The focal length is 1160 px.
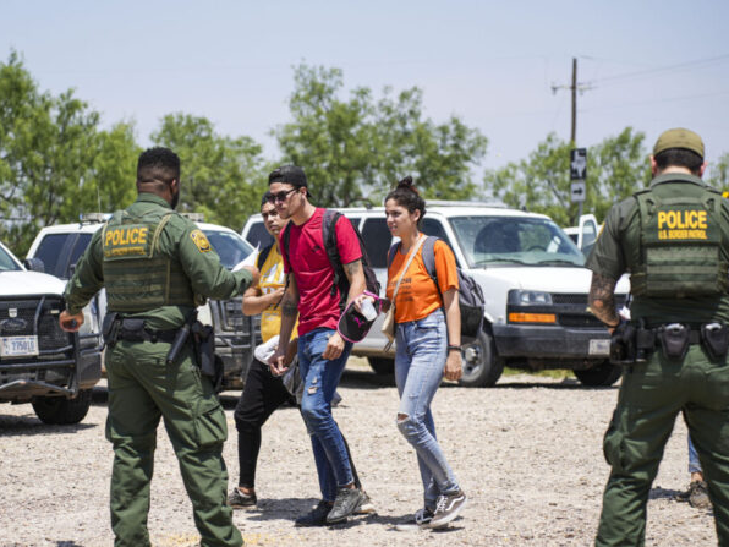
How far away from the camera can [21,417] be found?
11949 millimetres

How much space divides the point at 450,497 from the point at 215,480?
1.62 metres

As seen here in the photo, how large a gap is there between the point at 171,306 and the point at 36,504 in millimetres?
2556

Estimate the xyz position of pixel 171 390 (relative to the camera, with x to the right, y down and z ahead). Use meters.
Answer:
(-0.86, 0.53, 5.18)

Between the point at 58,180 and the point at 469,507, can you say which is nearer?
the point at 469,507

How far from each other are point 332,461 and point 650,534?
68.4 inches

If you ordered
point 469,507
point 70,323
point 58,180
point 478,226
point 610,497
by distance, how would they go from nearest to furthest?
point 610,497
point 70,323
point 469,507
point 478,226
point 58,180

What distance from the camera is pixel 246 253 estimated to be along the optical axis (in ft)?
43.5

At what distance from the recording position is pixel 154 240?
5.20 meters

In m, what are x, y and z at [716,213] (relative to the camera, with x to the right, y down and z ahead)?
(1.40, -0.24, 4.60)

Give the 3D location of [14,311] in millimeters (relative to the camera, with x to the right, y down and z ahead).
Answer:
(-3027, 328, 9968)

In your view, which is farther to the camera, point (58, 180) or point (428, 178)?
point (428, 178)

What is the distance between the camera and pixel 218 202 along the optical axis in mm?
63813

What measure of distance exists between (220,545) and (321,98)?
157ft

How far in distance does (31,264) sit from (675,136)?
25.2 feet

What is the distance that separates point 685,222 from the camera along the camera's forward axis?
459cm

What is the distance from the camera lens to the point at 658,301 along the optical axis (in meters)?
4.69

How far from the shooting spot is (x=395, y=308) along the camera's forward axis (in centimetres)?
646

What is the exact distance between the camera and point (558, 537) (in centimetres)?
608

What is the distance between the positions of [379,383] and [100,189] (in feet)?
75.1

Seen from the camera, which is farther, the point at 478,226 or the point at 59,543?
the point at 478,226

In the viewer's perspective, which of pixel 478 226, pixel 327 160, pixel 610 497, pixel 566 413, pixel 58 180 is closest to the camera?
pixel 610 497

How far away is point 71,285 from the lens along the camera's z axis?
5.64 m
